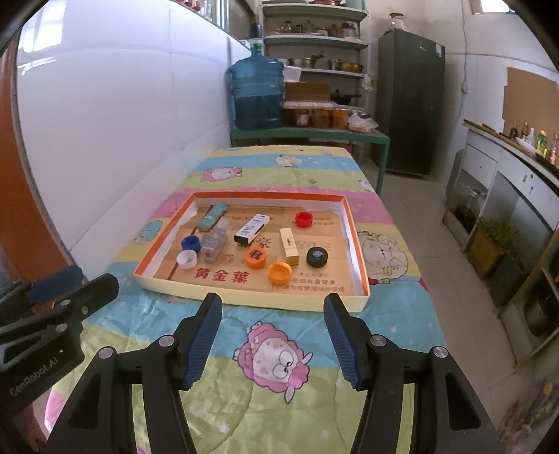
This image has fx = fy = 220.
Along the camera's viewing axis, the spot at (445, 198) is 63in out.
The camera is separated from the spot at (352, 404) by 6in.
Looking at the spot at (239, 121) and the spot at (252, 154), the camera sits closer to the spot at (252, 154).
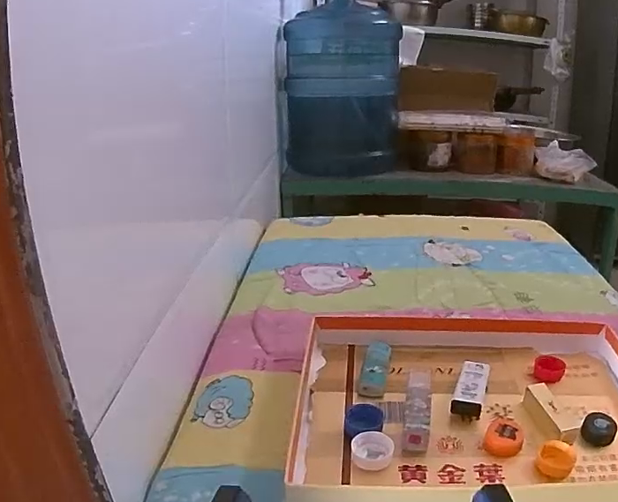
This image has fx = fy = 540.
Along the camera's viewing axis, the spot at (314, 210) is 51in out.
The camera is separated from the spot at (412, 153) by 50in.
Looking at the spot at (357, 71) and the spot at (252, 48), the camera sits closer to the spot at (252, 48).
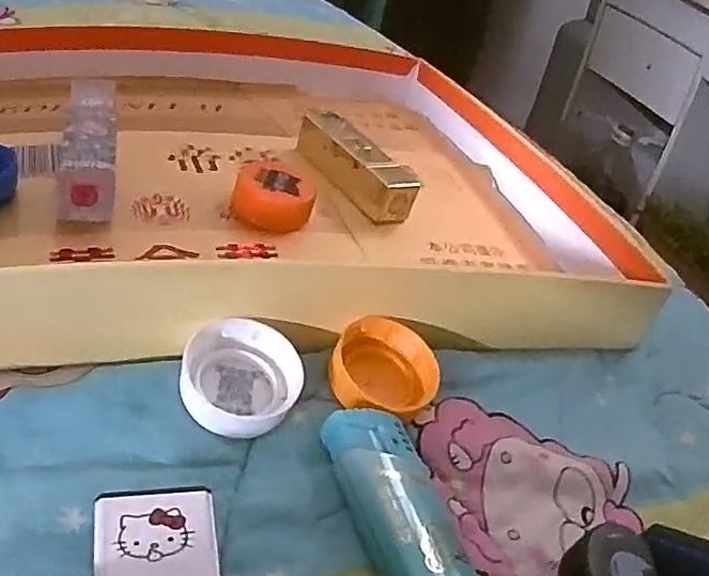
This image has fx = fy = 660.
Along the camera's viewing axis, the spot at (512, 106) is 93in out.
The camera is separated from the spot at (144, 65) by 13in.
Looking at the spot at (650, 68) and the spot at (14, 87), the camera sits closer to the spot at (14, 87).
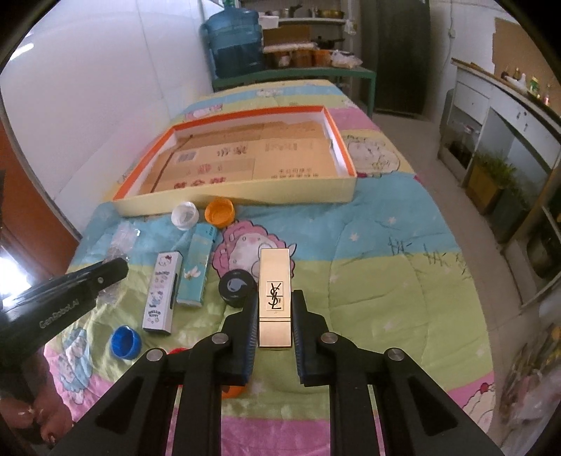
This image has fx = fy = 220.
Along the camera's viewing axis, the spot at (378, 87) is 57in out.
The camera is separated from the spot at (125, 122) by 13in.
Looking at the spot at (270, 177) and the spot at (238, 95), the camera sits closer to the spot at (270, 177).
